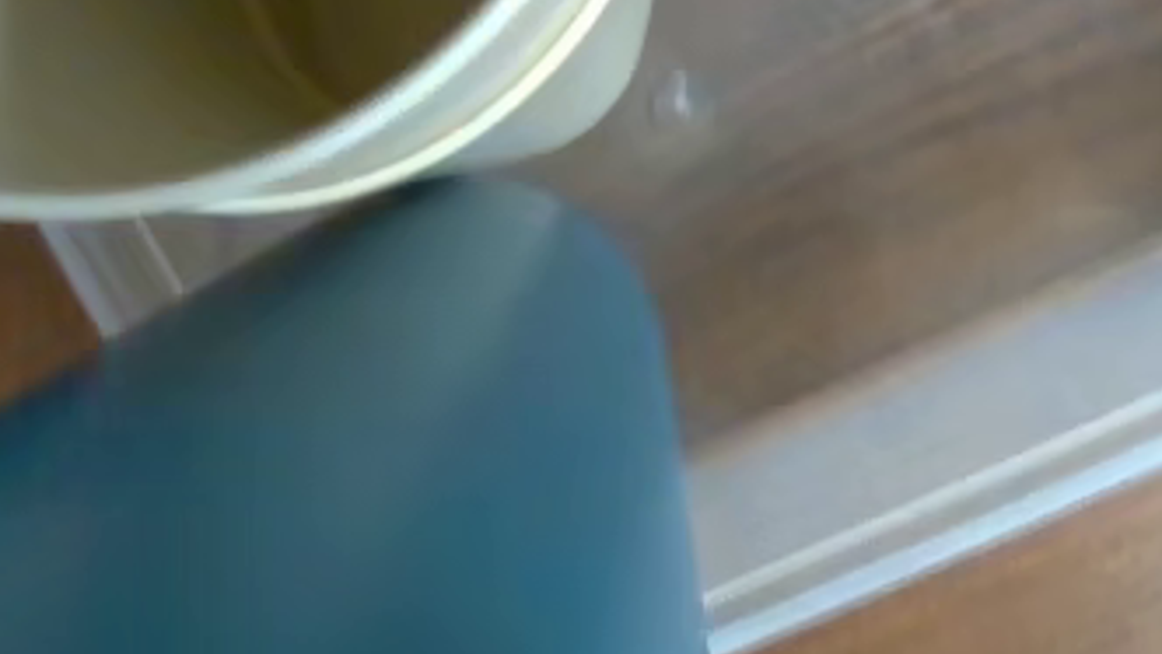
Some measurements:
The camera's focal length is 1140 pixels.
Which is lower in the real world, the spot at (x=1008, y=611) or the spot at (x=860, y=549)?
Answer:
The spot at (x=1008, y=611) is lower.
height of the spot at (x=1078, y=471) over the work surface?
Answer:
Its height is 10 cm.
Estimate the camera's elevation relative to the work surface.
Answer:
It's 28 cm up.
